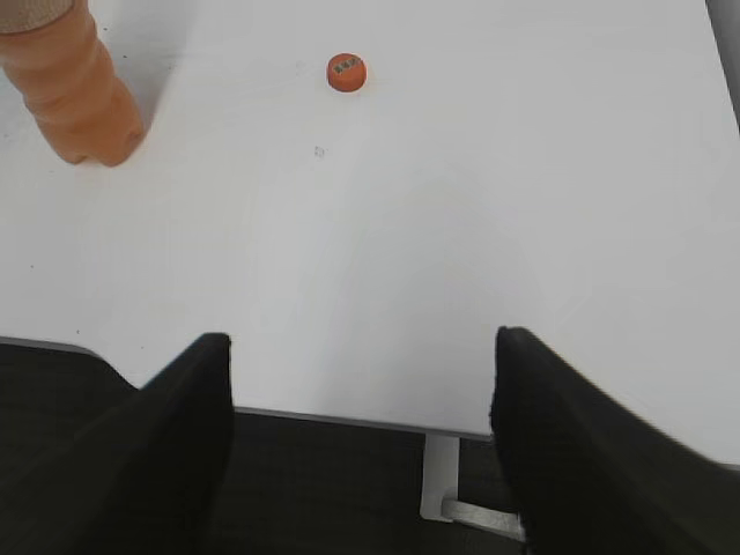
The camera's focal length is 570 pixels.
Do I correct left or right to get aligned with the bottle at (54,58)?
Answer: left
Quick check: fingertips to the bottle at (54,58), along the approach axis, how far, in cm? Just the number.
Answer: 23.5
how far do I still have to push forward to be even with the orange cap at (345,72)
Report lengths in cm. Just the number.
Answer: 35.6
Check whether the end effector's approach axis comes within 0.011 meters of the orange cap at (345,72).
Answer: Nope.
